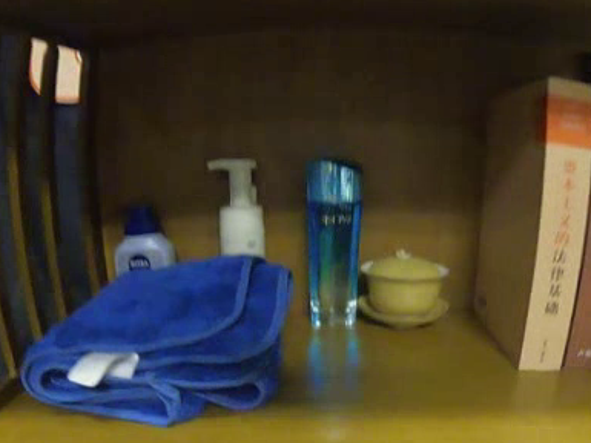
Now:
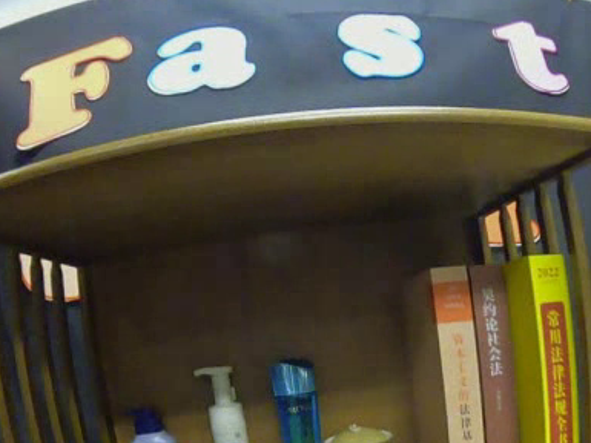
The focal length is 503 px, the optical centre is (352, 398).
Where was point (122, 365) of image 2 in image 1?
[120, 157]
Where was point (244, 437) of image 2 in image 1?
[260, 248]
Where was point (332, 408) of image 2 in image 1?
[378, 227]
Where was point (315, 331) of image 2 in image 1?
[373, 135]
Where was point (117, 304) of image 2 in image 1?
[125, 88]
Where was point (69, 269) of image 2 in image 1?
[70, 52]
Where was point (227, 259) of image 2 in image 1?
[276, 40]
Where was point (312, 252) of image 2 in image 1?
[387, 43]
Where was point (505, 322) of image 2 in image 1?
out of view
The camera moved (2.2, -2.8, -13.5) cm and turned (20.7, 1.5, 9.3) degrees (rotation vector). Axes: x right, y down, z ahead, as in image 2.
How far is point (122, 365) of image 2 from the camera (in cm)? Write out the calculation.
In image 1: (120, 157)
Lens distortion: too large to triangulate
Depth ≈ 63.9 cm
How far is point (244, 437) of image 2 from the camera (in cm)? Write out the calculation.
In image 1: (260, 248)
Lens distortion: too large to triangulate
Depth ≈ 64.5 cm
